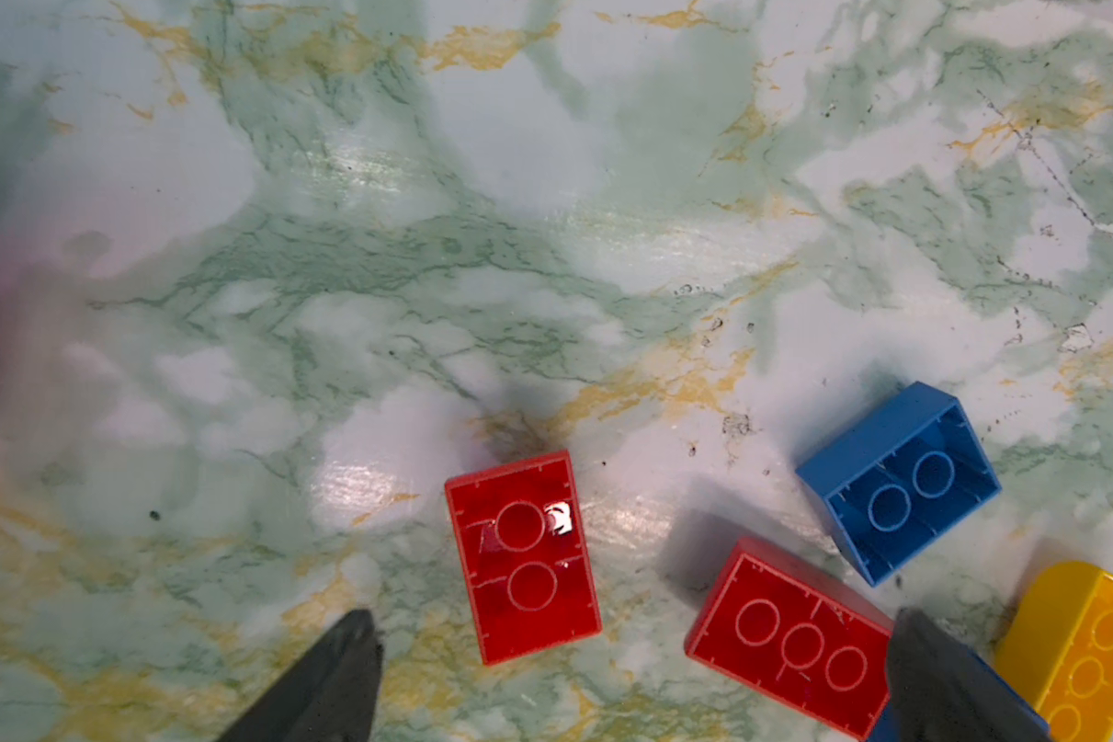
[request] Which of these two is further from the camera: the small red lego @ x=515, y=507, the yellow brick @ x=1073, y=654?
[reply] The yellow brick lies farther out.
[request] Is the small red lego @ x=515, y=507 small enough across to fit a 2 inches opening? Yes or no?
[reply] yes
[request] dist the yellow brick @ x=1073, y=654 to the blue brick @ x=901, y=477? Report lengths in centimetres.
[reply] Estimated: 8.4 centimetres.
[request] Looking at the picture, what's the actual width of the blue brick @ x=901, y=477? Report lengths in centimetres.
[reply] Close to 4.7 centimetres.
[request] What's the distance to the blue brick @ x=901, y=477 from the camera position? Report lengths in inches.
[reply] Its depth is about 7.2 inches.
